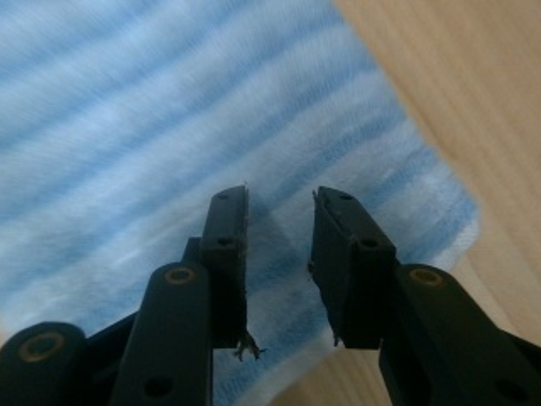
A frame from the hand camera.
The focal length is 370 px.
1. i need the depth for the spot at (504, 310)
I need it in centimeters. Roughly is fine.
14 cm
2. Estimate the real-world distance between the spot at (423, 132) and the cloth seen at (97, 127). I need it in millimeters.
122 mm
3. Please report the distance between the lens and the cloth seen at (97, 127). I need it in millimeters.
127 mm
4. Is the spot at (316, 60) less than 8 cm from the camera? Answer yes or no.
No
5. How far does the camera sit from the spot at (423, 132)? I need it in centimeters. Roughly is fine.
15 cm
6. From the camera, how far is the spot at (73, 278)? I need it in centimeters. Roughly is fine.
12 cm
